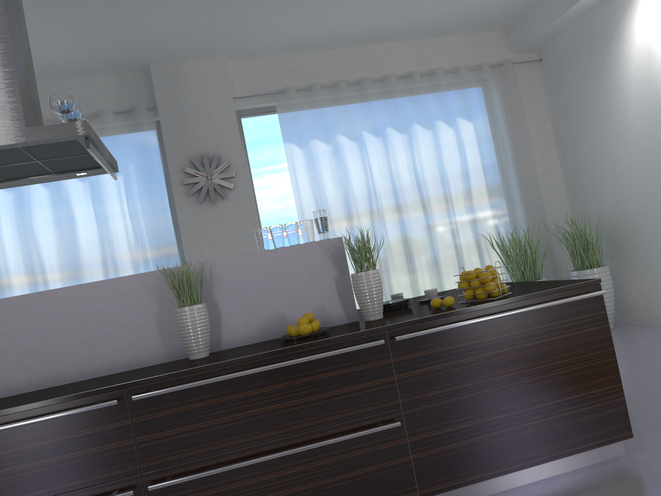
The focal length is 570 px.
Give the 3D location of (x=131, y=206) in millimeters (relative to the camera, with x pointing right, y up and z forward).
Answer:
(-1950, 401, 5606)

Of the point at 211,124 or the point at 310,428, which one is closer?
the point at 310,428

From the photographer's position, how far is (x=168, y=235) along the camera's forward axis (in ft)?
18.5

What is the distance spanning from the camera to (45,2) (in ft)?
14.0

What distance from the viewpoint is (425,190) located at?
627 centimetres

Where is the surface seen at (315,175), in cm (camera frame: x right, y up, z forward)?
(-15, 76, 602)

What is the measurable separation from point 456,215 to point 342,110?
66.8 inches

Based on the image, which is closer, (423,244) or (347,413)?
(347,413)

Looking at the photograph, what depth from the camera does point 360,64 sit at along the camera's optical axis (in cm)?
629

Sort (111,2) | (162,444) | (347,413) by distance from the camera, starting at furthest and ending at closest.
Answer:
(111,2) → (347,413) → (162,444)

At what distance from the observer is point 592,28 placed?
18.9 feet

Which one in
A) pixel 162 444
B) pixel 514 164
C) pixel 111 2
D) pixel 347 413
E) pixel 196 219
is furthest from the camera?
pixel 514 164

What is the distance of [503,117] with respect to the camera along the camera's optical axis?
21.4ft

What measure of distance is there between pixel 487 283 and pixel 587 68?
13.9ft

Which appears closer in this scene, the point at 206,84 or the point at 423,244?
the point at 206,84

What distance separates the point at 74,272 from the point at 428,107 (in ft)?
13.3

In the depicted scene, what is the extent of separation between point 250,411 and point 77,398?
0.68m

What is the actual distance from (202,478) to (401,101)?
4867 mm

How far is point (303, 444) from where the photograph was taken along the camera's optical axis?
7.85ft

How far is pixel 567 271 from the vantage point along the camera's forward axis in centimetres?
658

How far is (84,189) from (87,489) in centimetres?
389

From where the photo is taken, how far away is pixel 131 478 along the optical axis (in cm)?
225

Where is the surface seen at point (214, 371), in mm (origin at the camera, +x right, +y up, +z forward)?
(-475, -507, 2346)
